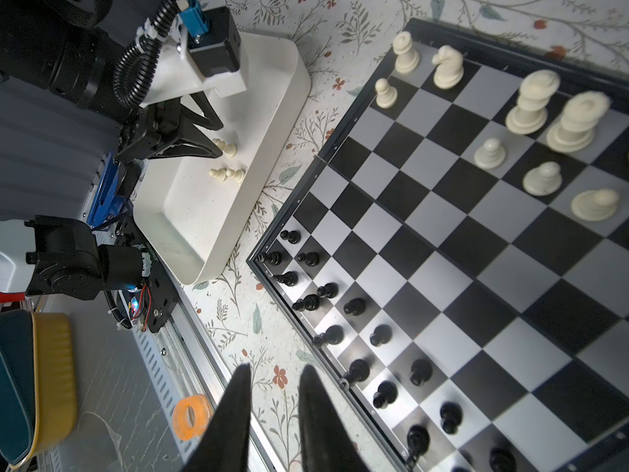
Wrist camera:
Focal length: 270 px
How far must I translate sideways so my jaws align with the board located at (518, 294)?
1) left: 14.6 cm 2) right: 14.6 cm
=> 2) right: 14.6 cm
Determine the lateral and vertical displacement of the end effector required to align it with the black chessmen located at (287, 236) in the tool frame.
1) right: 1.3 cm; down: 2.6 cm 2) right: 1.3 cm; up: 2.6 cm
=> 1) right: 1.3 cm; down: 2.6 cm
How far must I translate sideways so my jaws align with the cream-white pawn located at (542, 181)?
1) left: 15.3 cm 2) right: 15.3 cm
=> 2) right: 15.3 cm
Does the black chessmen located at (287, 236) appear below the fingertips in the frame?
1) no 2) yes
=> 1) no
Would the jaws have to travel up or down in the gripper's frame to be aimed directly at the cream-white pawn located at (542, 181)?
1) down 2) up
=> 2) up
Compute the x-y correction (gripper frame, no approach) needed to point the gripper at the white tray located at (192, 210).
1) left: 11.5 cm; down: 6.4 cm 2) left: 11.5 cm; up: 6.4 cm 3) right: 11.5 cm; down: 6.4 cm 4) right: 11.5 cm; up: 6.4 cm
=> 1) left: 11.5 cm; down: 6.4 cm
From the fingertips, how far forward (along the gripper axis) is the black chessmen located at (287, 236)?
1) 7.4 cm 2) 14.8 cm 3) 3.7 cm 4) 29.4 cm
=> 2) 14.8 cm
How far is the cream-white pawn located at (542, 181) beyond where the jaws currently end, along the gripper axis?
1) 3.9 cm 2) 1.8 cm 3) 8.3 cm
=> 3) 8.3 cm
